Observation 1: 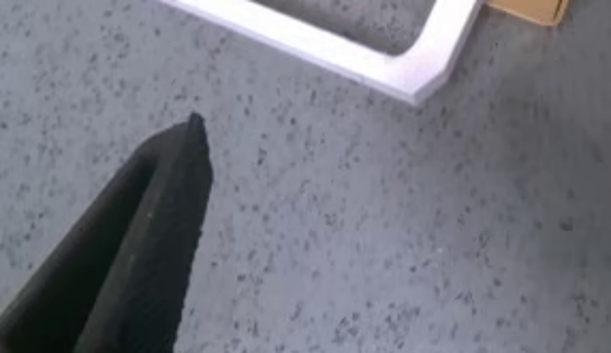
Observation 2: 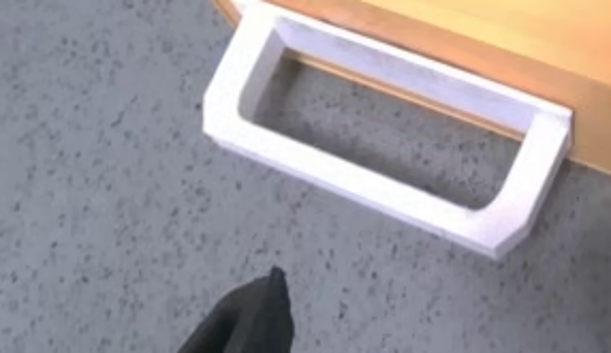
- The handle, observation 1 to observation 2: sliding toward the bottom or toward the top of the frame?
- Toward the bottom.
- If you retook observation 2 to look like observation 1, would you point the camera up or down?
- Down.
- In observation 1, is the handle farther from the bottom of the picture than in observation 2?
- Yes.
